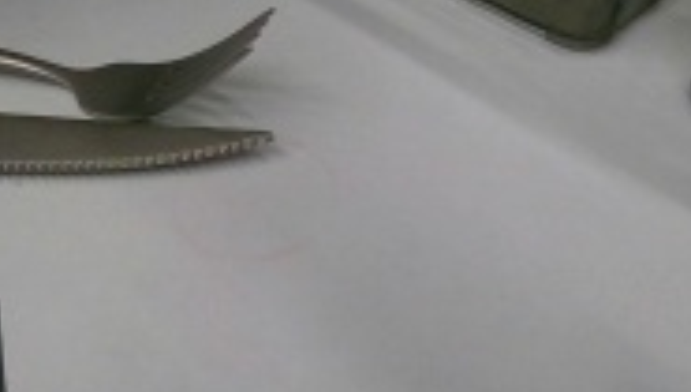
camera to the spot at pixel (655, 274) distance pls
roughly 6.7 inches

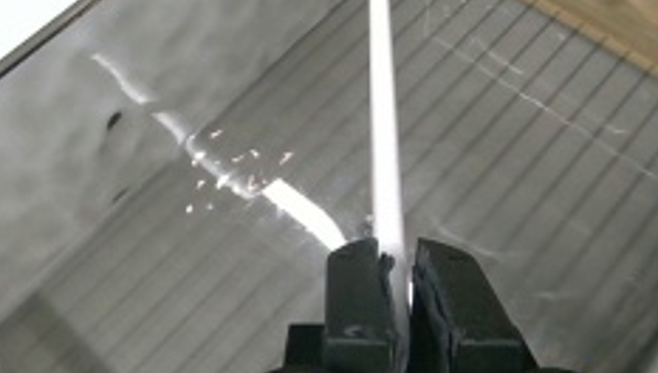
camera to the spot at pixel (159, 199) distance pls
roughly 8.5 inches

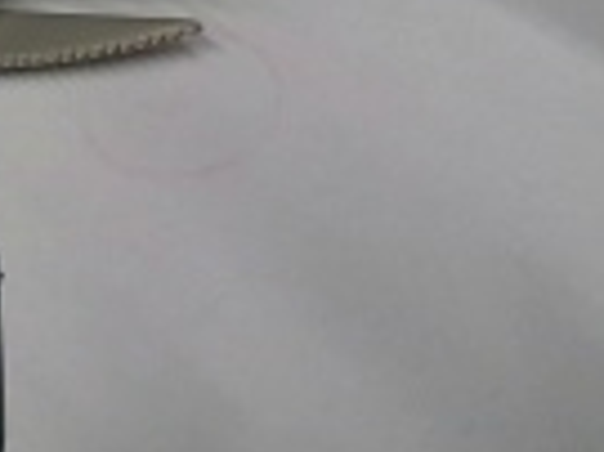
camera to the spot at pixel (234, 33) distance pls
roughly 7.8 inches

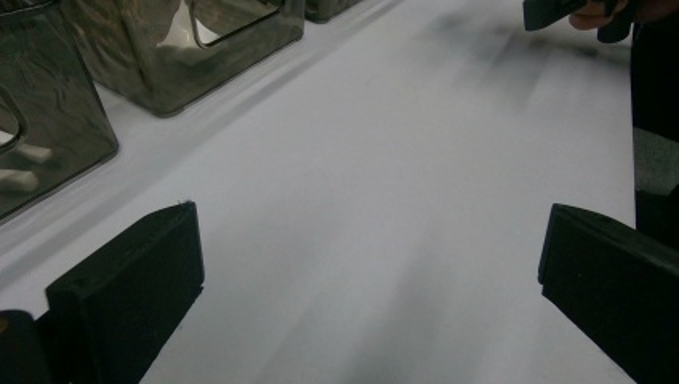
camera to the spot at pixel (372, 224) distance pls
roughly 6.9 inches

